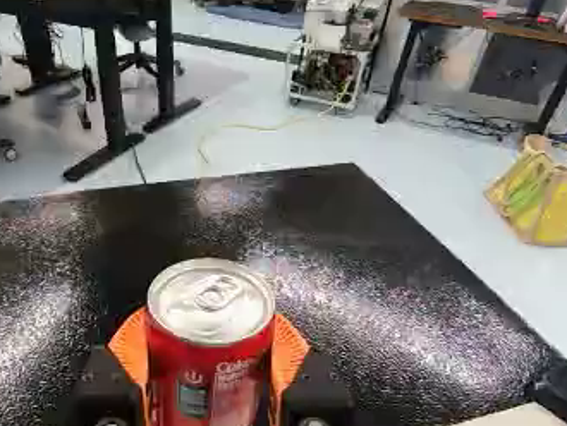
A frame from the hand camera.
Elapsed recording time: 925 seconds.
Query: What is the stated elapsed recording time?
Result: The stated elapsed recording time is 925 seconds.
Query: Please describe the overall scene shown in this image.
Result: A gripper with orange fingers holds a red beverage can above a glossy black surface. Beyond it is a pale floor with dark-legged desks, loose cables and a wheeled cart carrying equipment. The setting resembles a workshop or laboratory.
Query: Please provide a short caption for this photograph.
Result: Gripper holding a red soda can
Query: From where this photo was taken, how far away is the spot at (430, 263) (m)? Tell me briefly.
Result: Somewhere near 0.411 meters.
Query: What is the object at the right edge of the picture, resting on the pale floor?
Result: It is a yellowish bag-like object with some green on its side.
